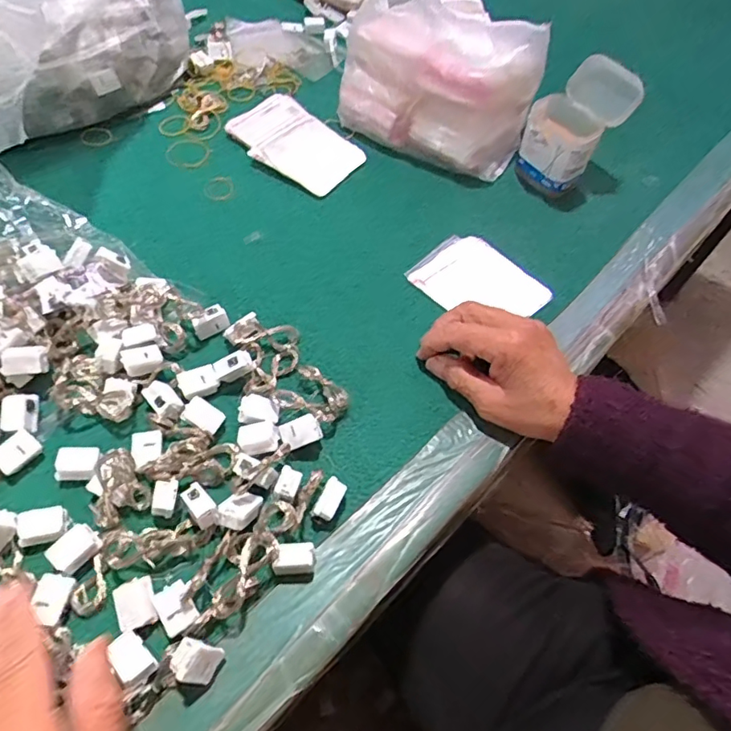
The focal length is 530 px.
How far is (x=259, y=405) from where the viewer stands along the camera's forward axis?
388mm

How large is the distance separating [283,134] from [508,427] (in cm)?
36.8

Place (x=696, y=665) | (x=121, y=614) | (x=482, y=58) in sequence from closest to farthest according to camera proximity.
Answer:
(x=696, y=665)
(x=121, y=614)
(x=482, y=58)

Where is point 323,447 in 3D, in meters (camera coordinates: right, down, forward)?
(-0.031, 0.060, 0.390)

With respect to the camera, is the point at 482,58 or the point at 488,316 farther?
the point at 482,58

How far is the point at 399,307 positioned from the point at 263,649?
0.277 metres

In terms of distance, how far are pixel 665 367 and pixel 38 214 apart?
4.151 ft

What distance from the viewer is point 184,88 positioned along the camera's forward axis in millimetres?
612

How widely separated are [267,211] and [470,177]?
0.680ft

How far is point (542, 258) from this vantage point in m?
0.496

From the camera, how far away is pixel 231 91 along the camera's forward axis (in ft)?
2.014

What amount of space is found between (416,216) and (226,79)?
0.295 m

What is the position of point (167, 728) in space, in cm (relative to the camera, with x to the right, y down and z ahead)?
(-11.0, 20.2, 29.8)

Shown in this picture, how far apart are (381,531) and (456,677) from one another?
146 mm

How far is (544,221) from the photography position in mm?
519

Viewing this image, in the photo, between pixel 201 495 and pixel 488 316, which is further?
pixel 488 316

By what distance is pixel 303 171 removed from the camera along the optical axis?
1.740 feet

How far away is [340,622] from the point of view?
1.092 feet

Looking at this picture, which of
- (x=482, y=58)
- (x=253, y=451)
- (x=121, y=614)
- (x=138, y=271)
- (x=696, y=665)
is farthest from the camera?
(x=482, y=58)

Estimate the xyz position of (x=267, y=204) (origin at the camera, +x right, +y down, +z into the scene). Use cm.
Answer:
(-9.5, -15.6, 51.8)

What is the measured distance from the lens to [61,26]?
480 mm

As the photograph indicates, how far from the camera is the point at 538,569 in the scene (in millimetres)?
459

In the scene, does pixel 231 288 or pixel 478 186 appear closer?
pixel 231 288
